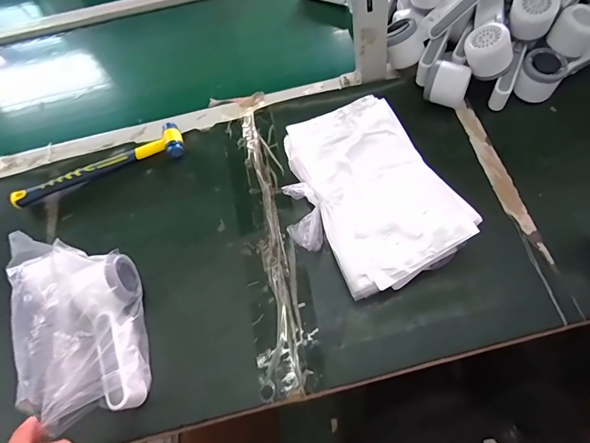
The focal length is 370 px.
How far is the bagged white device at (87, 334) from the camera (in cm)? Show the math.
Opposite edges: (43, 242), (56, 437)
Actual size ~ 21.3 cm
Size in the image = sqrt((56 - 43)**2 + (437 - 242)**2) = 195 px
Depth = focal length * actual size / size in the image = 370 * 21.3 / 195 = 40.4 cm
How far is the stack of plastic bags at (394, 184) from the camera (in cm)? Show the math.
Opposite edges: (323, 114), (425, 271)
Actual size ~ 23.9 cm
Size in the image = sqrt((425 - 323)**2 + (271 - 114)**2) = 187 px
Depth = focal length * actual size / size in the image = 370 * 23.9 / 187 = 47.3 cm
